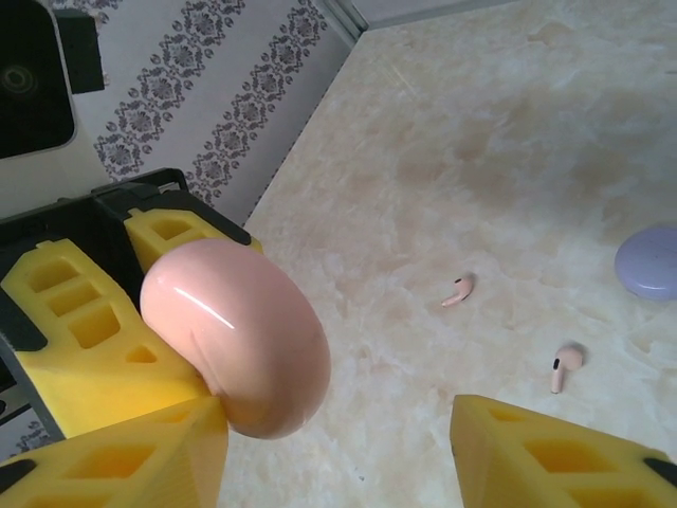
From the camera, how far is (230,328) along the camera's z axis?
8.0 centimetres

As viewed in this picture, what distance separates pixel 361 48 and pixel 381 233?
0.399 meters

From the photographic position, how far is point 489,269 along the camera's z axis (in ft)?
1.183

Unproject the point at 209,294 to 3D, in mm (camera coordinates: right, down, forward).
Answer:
(-25, 7, 82)

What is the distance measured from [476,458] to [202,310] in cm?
6.0

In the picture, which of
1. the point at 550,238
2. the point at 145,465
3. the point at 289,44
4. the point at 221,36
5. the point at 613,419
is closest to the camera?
the point at 145,465

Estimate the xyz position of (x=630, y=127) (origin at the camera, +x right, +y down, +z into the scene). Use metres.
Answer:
(0.235, -0.105, 0.331)

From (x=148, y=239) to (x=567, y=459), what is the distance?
0.114 m

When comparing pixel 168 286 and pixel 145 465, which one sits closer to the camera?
pixel 145 465

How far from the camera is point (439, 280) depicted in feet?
1.278

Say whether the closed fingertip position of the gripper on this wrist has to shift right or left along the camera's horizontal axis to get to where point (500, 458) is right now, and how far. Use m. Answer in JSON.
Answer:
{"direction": "right", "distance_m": 0.026}

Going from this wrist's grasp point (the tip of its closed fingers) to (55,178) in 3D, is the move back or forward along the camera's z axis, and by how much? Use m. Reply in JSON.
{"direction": "forward", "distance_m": 0.041}

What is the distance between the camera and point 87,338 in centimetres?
9.5

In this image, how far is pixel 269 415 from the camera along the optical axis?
8.6cm

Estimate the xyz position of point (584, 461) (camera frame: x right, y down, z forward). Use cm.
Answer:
(4.1, 3.4, 6.8)

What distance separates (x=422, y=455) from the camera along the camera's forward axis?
1.073ft

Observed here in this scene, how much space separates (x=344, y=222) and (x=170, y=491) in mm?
467

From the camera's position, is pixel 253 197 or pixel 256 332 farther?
pixel 253 197

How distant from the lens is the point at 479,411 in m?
0.080

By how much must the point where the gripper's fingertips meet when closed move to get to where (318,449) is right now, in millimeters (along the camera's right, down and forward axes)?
(-20, 147, 304)

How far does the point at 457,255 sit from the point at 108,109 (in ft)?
1.764

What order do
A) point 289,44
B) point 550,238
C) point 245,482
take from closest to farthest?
point 550,238 < point 245,482 < point 289,44

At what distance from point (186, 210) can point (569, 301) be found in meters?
0.281

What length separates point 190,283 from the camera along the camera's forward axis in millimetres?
83

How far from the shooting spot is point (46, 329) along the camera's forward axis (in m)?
0.092

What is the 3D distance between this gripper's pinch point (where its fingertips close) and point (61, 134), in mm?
117
